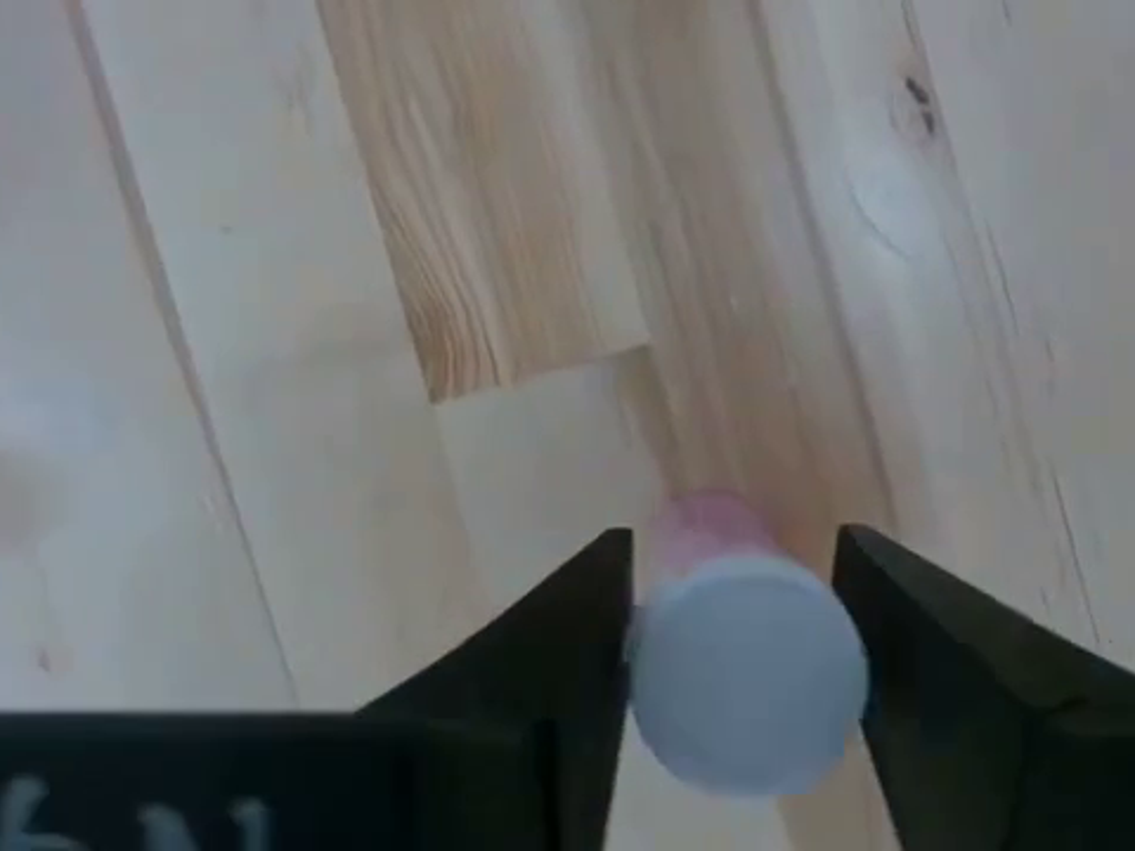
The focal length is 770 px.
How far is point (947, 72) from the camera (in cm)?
13.4
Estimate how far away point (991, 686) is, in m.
0.063
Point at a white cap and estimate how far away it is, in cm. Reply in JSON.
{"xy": [746, 653], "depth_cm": 8.3}
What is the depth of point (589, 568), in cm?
9.0
